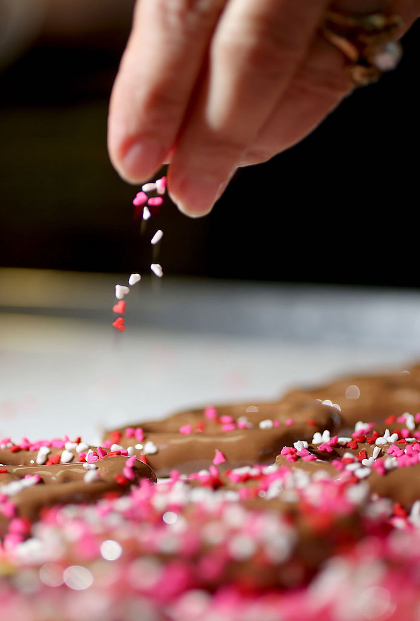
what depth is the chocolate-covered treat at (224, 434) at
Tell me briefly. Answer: It's about 8.8 in away.
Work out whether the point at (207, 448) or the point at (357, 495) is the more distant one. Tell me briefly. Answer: The point at (207, 448) is farther.
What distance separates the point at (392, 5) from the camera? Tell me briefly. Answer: About 7.8 in from the camera.
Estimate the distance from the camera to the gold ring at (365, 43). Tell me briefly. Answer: Maybe 7.7 in.
